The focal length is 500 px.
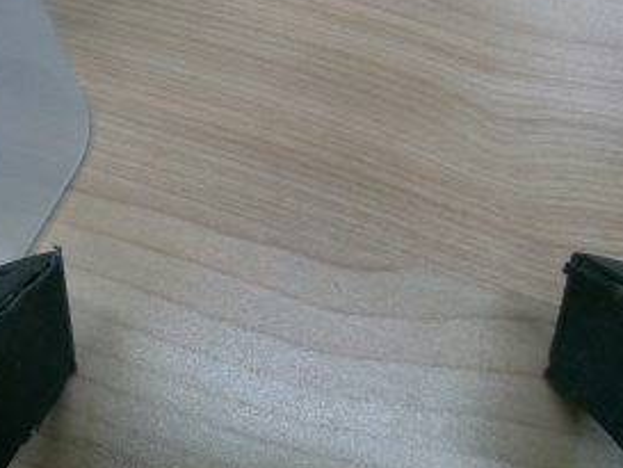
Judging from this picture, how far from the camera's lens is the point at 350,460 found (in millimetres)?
88

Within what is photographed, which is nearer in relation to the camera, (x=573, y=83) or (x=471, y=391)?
(x=471, y=391)

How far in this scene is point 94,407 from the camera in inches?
3.49

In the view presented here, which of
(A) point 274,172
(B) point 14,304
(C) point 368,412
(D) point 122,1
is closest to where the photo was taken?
(B) point 14,304

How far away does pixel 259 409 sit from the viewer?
0.091m

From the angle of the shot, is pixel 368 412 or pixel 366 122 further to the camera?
pixel 366 122

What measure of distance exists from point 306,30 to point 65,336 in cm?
10.2

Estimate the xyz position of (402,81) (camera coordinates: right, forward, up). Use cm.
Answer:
(2.3, 13.0, 3.9)

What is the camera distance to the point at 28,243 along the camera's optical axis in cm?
10.4

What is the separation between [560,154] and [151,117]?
0.099 m

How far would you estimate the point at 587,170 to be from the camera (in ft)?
0.398

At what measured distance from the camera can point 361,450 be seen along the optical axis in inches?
3.51

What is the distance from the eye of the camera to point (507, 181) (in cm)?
11.8

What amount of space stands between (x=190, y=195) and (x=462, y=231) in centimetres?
6.0

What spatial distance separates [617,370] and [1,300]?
8.8 cm

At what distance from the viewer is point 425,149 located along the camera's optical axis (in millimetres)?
121

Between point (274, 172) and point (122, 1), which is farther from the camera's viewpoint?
point (122, 1)

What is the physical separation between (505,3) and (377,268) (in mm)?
93

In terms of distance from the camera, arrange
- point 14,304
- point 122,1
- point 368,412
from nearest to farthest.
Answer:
point 14,304, point 368,412, point 122,1

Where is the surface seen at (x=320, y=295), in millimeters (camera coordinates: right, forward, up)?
(2, 102, -13)

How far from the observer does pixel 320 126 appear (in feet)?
0.400

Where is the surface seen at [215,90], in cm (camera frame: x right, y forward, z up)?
(-2.5, 12.5, 3.7)

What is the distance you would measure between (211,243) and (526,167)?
0.075 meters
